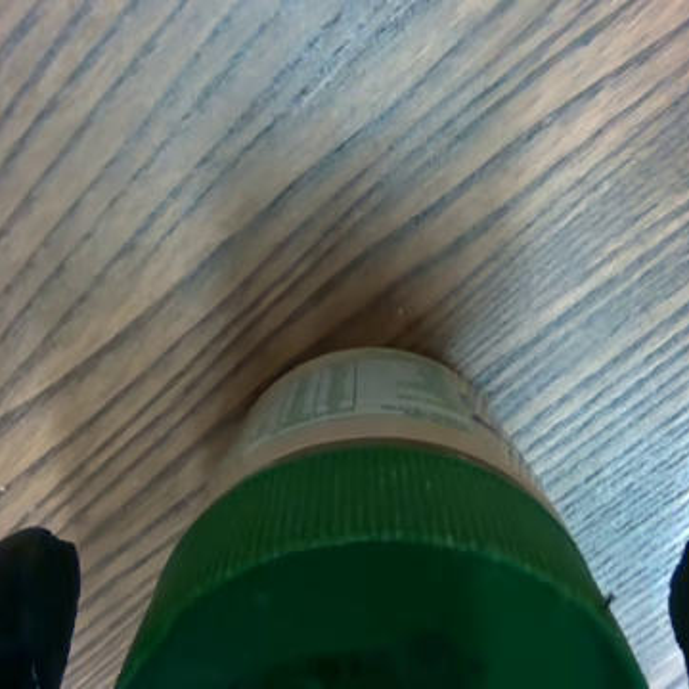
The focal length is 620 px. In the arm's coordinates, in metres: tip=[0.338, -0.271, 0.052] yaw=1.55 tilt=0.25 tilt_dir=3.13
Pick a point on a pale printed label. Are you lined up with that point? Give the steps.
Pale printed label: at (362, 391)
Spot straight below the gripper: (364, 435)
Offset right in the picture: about 0.001 m
Offset up in the picture: about 0.022 m
Picture right, in the arm's axes = (cos(yaw), sin(yaw)) = (cos(1.55), sin(1.55)) = (0.021, 1.000)
Picture up, in the arm's axes = (-sin(yaw), cos(yaw)) = (-1.000, 0.021)
Move = offset right * picture right + offset up * picture up = 0.001 * (0.021, 1.000) + 0.022 * (-1.000, 0.021) = (-0.022, 0.001) m
Target = tip + move = (0.338, -0.271) + (-0.022, 0.001) = (0.316, -0.270) m
Length of the move = sqrt((-0.022)^2 + 0.001^2) = 0.022 m
Lined up (within 0.02 m)? 0.022 >= 0.02, so no
